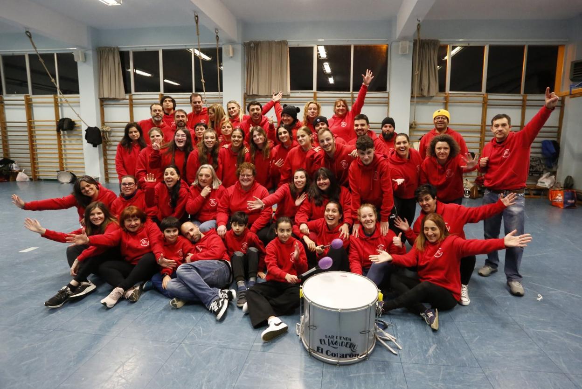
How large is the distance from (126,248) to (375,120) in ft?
22.9

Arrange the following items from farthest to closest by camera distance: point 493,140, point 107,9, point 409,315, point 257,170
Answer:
point 107,9, point 257,170, point 493,140, point 409,315

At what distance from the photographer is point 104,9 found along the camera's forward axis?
7422 millimetres

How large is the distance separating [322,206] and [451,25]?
699 centimetres

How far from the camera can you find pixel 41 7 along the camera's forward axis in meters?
7.20

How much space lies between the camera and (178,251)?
124 inches

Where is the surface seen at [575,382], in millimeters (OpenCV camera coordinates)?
(1663, 1101, 1875)

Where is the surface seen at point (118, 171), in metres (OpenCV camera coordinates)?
(-2.44, -0.33, 4.54)

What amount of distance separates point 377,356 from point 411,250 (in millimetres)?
1019

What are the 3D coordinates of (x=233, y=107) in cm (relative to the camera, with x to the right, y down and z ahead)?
(-89, -135, 500)

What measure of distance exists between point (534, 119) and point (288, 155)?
2.42m

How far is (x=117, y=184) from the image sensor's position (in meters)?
9.61

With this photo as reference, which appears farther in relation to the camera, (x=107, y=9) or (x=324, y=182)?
(x=107, y=9)

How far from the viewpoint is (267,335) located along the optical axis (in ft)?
7.39

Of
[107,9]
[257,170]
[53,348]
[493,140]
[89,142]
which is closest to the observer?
[53,348]

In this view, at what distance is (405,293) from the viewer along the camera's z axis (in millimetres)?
2588

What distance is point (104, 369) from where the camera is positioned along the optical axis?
199 cm

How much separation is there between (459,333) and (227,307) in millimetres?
1820

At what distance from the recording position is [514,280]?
305 centimetres

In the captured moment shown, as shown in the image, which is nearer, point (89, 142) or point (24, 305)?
point (24, 305)

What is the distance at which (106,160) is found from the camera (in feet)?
31.2

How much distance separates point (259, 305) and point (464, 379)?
4.76 feet

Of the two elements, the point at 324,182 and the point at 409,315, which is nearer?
the point at 409,315
